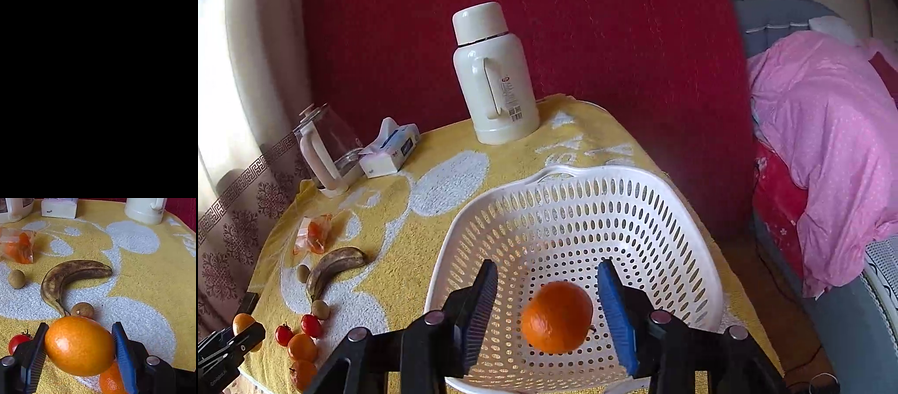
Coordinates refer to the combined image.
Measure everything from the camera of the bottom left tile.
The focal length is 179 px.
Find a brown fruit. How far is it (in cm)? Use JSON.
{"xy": [82, 310], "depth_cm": 20.9}
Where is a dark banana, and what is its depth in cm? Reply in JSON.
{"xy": [70, 275], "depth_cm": 25.8}
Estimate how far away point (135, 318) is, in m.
0.23
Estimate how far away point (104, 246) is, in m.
0.35
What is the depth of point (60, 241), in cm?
35.1
